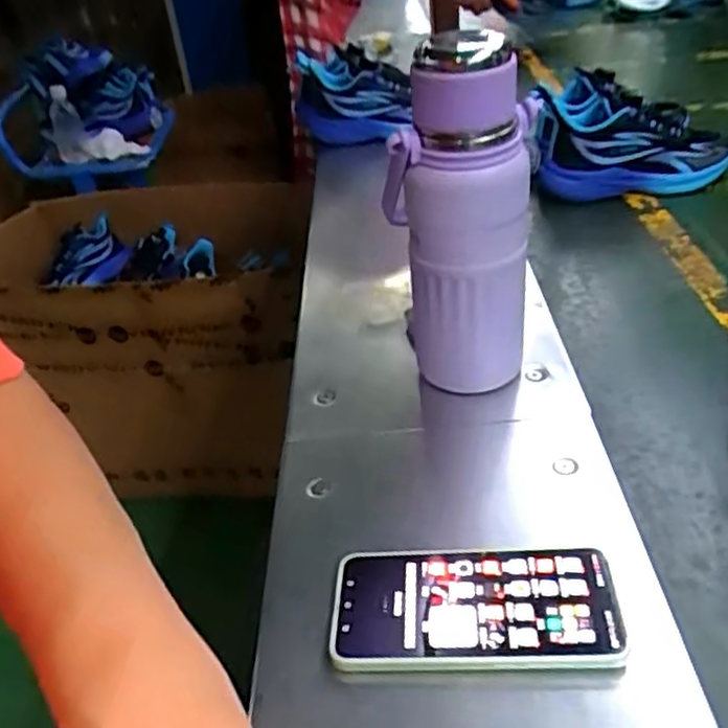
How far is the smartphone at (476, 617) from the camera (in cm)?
41.4
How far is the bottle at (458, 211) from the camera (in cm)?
53.4
